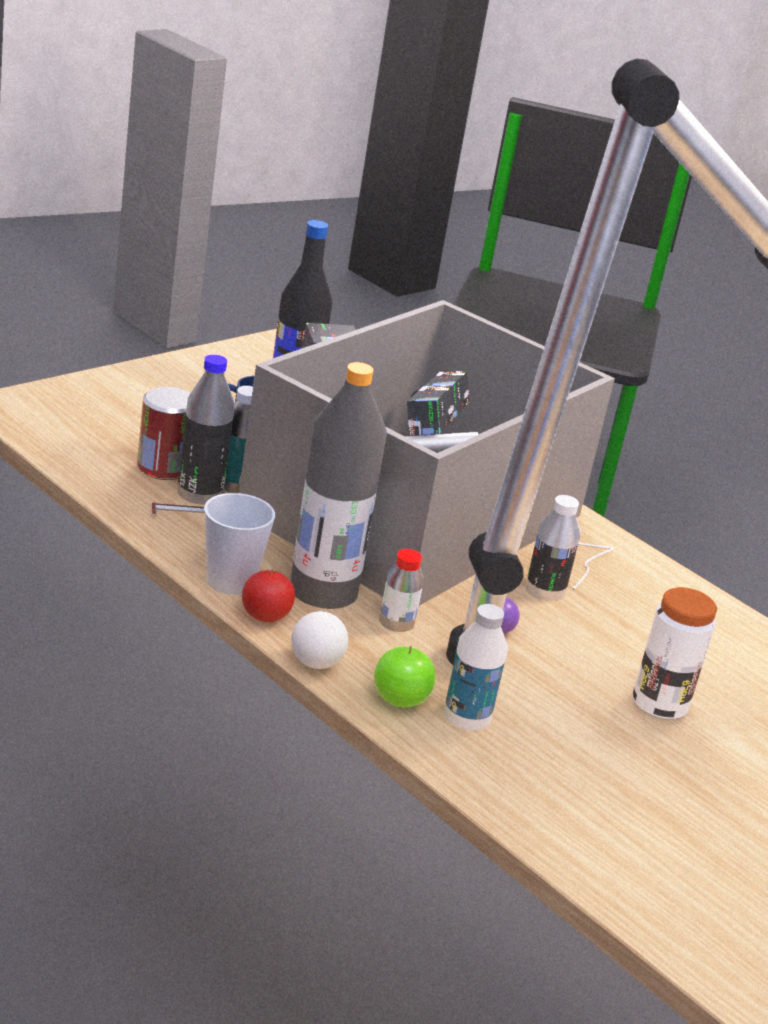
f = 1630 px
Input: How far does the box at [438, 403] lie from the point of view of this shot?
Output: roughly 2.11 m
Input: camera to the bottle at [206, 434] distance pls
Output: roughly 2.15 m
Input: I'd like the distance from the camera to the spot at [624, 78].
Output: roughly 1.64 m
Input: From the camera, how far is the spot at [183, 547]?
Output: roughly 2.10 m
Input: Between the spot at [450, 689] and the spot at [311, 317], which is further from where the shot was taken?
Output: the spot at [311, 317]
Input: What's the distance from my viewpoint to the spot at [226, 499]?
Output: roughly 2.03 m
